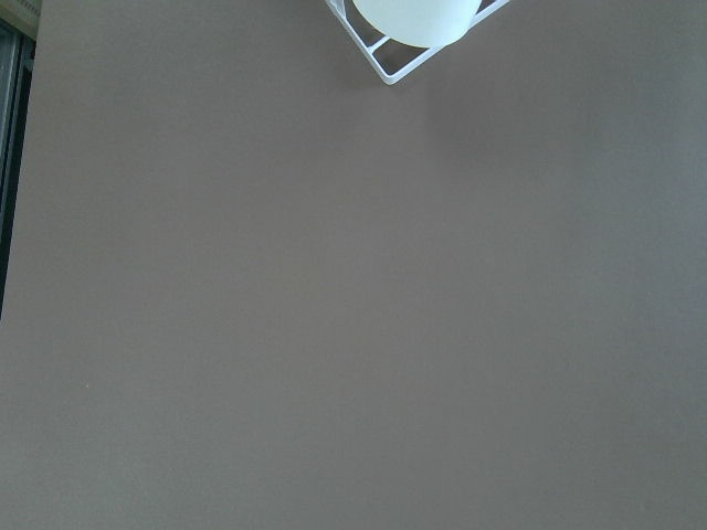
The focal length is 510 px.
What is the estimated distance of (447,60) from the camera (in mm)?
372

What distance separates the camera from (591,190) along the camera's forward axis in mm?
366

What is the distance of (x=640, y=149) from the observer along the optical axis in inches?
14.37

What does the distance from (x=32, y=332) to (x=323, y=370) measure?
223 mm

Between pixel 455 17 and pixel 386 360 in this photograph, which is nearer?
pixel 455 17

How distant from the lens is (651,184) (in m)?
0.364

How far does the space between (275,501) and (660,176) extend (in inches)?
14.29

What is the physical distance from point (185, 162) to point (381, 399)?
0.227 m

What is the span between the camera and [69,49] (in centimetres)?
38.9

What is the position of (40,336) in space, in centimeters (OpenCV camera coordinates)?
(-23.8, 5.2, 38.8)

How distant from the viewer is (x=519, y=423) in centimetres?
36.8

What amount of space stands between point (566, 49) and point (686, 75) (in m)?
0.087

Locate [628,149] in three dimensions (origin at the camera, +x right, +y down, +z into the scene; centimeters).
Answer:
(19.5, -8.4, 36.5)

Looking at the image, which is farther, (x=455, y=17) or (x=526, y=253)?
(x=526, y=253)

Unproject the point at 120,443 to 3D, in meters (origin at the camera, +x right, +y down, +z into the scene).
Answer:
(-0.174, 0.131, 0.384)

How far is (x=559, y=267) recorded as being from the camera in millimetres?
367

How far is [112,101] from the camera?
0.386 metres

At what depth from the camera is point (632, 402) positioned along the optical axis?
364mm

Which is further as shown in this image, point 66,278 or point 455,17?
point 66,278

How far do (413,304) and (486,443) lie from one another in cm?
11.2

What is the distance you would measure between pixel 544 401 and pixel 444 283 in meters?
0.110
